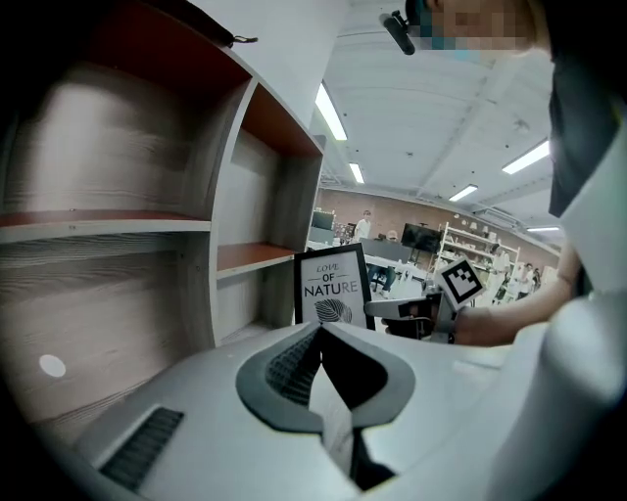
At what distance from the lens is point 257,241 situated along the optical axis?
0.406m

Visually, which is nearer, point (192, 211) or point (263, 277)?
point (192, 211)

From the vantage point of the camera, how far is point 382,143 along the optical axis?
245.3 cm

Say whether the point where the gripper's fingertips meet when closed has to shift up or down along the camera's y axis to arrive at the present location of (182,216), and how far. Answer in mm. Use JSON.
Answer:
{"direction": "up", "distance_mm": 97}

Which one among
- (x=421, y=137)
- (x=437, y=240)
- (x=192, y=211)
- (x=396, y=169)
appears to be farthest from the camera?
(x=437, y=240)

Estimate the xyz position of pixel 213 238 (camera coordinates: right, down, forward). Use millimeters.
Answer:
(-127, -13, 161)

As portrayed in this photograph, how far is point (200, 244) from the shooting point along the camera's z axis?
169 millimetres

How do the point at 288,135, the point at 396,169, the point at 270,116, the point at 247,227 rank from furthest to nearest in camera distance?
1. the point at 396,169
2. the point at 247,227
3. the point at 288,135
4. the point at 270,116

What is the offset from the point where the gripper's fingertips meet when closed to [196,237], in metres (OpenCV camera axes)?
(-0.175, -0.069, 0.063)

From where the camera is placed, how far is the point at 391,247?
2.335 meters

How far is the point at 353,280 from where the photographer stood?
272 mm

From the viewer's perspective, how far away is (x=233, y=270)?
202 millimetres

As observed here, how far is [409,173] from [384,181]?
3.235ft

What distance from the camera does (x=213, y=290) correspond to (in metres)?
0.174

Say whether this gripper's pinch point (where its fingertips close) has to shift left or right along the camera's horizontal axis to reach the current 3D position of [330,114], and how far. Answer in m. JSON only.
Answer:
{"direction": "right", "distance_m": 0.177}

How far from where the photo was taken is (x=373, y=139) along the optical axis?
241.8 cm

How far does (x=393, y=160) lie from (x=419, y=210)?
1.968 metres

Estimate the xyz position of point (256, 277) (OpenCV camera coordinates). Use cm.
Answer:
(-18.8, 9.1, 43.9)

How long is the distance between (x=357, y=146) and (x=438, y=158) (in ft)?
5.686

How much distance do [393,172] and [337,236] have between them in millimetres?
2590

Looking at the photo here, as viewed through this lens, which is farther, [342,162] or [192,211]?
[342,162]

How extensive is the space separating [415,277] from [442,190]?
2.728 meters

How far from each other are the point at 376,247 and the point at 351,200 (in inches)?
109.76

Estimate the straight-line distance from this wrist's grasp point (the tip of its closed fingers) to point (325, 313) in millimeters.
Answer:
166

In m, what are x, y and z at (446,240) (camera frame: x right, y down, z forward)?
(3.825, -0.245, 3.533)

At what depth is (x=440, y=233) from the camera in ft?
12.135

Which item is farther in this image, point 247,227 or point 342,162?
point 342,162
